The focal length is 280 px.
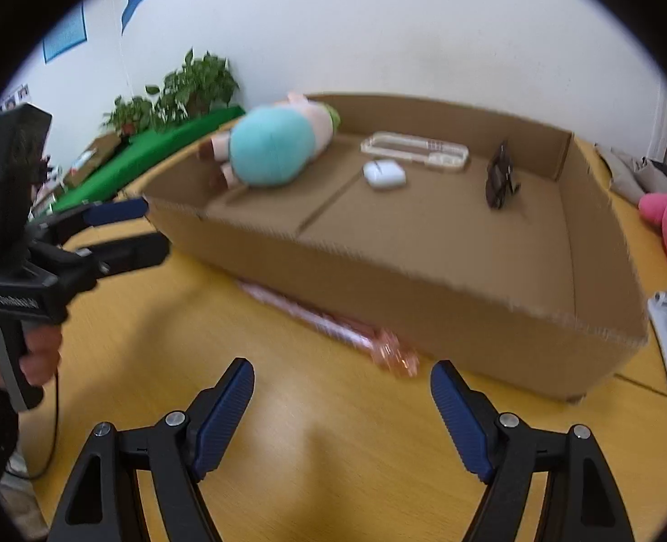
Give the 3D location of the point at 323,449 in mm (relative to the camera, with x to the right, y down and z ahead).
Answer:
(-6, 98, 132)

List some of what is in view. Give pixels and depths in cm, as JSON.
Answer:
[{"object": "green cloth", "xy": [158, 153], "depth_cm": 90.3}, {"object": "white phone case", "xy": [412, 148], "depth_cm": 36.9}, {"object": "shallow cardboard box", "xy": [431, 289], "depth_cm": 10.7}, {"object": "white earbud case", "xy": [384, 176], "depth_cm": 29.2}]

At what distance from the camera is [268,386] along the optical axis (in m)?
0.16

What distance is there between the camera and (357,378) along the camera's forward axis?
162mm

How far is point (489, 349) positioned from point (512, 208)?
0.21 metres

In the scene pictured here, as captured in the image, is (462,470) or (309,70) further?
(309,70)

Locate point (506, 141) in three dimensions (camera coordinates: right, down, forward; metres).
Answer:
(0.240, -0.185, 0.307)

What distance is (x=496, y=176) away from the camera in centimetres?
25.1

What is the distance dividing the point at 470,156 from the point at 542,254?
0.691 ft

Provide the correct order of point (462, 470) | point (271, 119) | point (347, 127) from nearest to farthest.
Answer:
1. point (462, 470)
2. point (271, 119)
3. point (347, 127)

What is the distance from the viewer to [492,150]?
33.0 centimetres

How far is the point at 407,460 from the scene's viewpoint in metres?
0.12

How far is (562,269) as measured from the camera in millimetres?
190

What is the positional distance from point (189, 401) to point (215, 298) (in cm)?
9.4

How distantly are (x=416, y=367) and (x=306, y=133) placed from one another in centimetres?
28.3

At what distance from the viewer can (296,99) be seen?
1.167ft

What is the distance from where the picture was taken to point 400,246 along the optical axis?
23.3 cm
